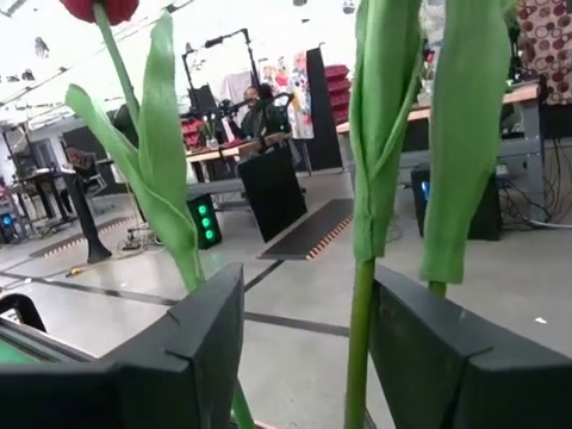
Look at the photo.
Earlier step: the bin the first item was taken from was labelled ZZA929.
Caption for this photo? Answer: Artificial flower stems stand close to a dark gripper in a busy workshop with desks and computers.
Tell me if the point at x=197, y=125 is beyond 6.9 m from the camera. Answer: no
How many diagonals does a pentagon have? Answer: Five
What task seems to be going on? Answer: Handling artificial flowers with a gripper
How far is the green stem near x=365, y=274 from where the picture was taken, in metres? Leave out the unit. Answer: 0.10
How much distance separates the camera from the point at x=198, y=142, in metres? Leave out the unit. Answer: 3.81
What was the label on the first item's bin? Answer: The first item's bin was labelled ZZA929.
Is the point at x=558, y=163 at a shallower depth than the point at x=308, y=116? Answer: yes
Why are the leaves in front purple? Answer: They aren't purple; they're green.
